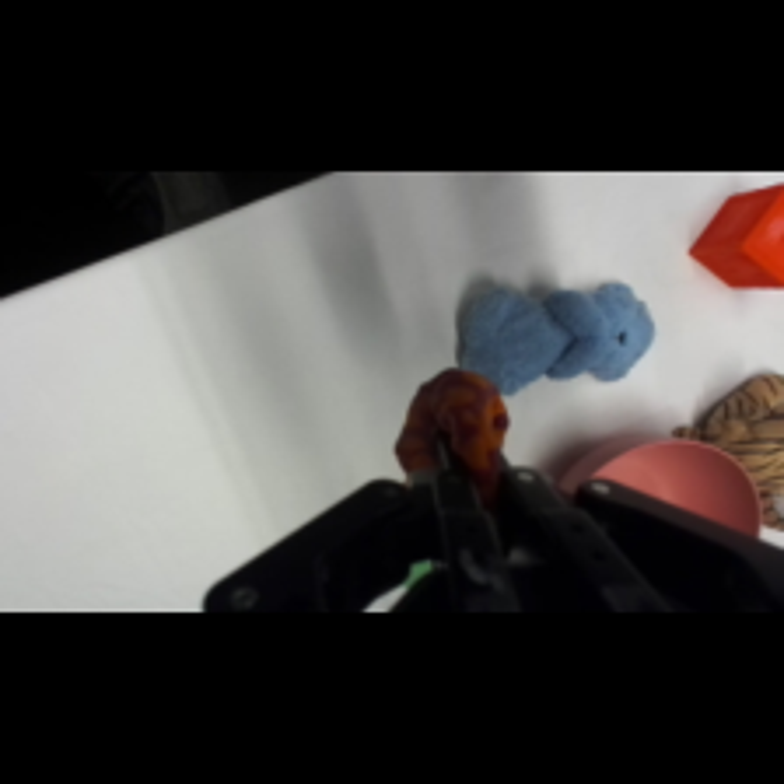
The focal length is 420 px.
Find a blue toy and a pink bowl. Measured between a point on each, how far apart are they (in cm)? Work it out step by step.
Blue toy: pixel (509, 337), depth ≈ 31.8 cm
Pink bowl: pixel (705, 481), depth ≈ 37.2 cm
Offset in the image plane ≈ 22.2 cm
Depth offset = 37.2 - 31.8 = 5.4 cm
Total distance = √(offset in the image plane² + depth offset²) = √(22.2² + 5.4²) = 22.8 cm
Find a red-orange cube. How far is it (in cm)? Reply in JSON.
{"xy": [743, 243], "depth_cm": 31.3}
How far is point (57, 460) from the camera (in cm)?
36.7
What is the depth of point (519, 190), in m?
0.34
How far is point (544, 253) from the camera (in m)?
0.35
